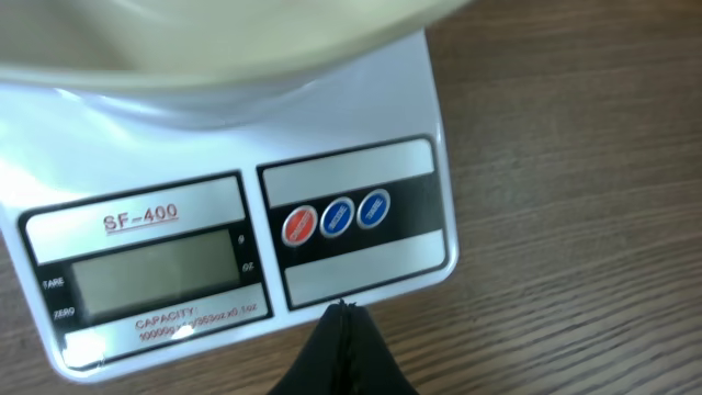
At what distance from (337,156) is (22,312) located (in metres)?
0.13

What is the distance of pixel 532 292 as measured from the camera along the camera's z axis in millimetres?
174

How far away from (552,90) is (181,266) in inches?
7.26

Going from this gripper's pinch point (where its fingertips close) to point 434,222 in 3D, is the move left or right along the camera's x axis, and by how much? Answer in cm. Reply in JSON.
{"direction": "right", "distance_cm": 3.4}

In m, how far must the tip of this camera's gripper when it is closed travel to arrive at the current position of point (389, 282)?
0.05

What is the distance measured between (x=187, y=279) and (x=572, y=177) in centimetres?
18.2

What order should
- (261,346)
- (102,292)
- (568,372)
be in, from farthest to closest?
(568,372) > (261,346) > (102,292)

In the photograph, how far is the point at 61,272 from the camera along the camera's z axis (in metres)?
0.11

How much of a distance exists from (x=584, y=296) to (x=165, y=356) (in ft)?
0.63

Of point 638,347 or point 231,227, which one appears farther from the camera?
point 638,347

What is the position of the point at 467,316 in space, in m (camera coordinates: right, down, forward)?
(0.054, 0.055, 0.166)

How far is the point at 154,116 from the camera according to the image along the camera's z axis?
112 millimetres

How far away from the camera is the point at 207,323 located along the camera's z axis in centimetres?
12.5

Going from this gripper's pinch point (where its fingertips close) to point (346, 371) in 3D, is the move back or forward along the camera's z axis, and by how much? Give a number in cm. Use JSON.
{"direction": "back", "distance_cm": 2.8}

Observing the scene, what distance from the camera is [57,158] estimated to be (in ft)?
0.36

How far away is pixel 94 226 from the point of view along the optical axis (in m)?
0.11

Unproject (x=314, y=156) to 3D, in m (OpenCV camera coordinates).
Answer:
(-0.013, -0.015, 0.128)

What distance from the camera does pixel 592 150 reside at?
18.2 cm

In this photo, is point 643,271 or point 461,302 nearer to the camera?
point 461,302

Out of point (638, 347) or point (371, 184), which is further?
point (638, 347)

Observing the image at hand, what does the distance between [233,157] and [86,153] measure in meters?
0.04

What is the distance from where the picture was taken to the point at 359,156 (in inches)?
5.20

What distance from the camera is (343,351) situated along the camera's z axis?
0.07 metres

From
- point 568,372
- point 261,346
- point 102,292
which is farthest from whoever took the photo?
point 568,372

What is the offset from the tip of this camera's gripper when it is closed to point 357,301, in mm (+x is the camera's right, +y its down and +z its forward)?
(3, 6, 43)

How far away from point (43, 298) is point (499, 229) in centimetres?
17.9

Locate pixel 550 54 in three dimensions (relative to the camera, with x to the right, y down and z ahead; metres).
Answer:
(0.099, -0.072, 0.176)
